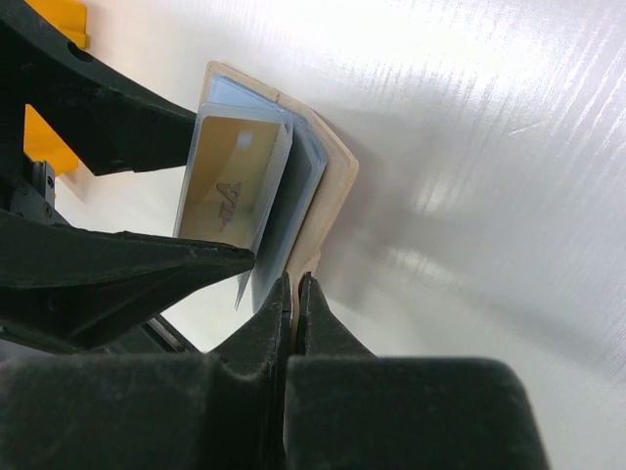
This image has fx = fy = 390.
(1) Tell me: the point at (481, 276) or the point at (420, 447), which is nearer the camera?
Solution: the point at (420, 447)
(2) What distance separates the point at (312, 346) from the camera? A rough figure will do.
Solution: 8 centimeters
(3) Where along the depth axis is the orange-gold card at (230, 186), counting from the camera? A rough figure will do.
Solution: 17 centimeters
(4) The point at (583, 122) is it farther from camera than the point at (506, 246)? (yes/no)
Solution: no
(5) What's the range from the camera to the point at (485, 29)? A rough figure will do.
Solution: 15 centimeters
(6) Give me the range from the camera to the point at (141, 258). A rough figure will do.
Solution: 13 centimeters
(7) Using depth, how far is the orange-gold card at (230, 186) from the point at (312, 346)? A rough figure will do.
Solution: 11 centimeters
